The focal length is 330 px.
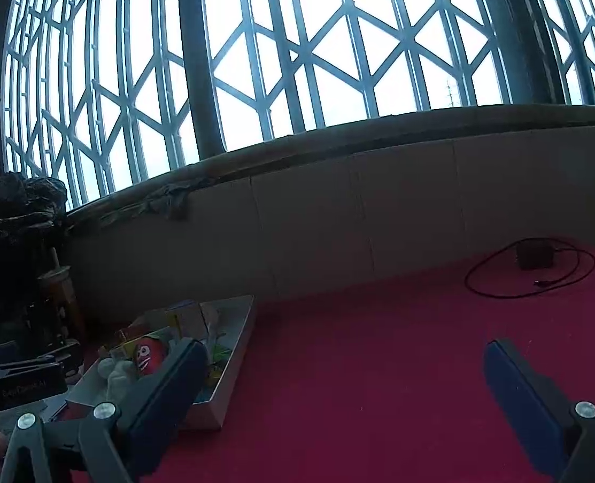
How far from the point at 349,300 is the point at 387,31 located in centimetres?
70.6

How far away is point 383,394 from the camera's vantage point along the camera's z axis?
1.076 ft

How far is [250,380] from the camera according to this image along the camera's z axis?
41.9 cm

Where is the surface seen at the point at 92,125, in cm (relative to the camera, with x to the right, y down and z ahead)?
(-65.9, -35.8, 84.6)

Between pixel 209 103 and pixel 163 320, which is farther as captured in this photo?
pixel 209 103

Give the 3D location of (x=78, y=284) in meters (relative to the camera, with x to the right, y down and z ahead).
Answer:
(-0.570, 0.106, 0.710)

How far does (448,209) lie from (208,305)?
1.671ft

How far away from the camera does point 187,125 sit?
0.831 meters

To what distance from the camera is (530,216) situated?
59.0cm

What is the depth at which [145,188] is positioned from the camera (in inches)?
26.07

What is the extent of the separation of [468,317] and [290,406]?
277mm

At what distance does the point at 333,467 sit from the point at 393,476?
0.056m

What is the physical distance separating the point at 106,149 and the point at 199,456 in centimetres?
90.4

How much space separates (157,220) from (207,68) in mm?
372

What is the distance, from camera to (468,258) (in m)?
0.621

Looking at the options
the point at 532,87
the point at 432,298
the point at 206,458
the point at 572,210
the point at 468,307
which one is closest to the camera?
the point at 206,458

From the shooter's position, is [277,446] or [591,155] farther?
[591,155]

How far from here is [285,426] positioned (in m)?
0.317

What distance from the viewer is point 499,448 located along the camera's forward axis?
201 millimetres

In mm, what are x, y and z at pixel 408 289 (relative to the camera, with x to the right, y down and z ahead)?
(198, 87, 567)

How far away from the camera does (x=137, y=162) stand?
85.9 centimetres

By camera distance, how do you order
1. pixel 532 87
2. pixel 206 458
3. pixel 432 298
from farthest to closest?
pixel 532 87, pixel 432 298, pixel 206 458
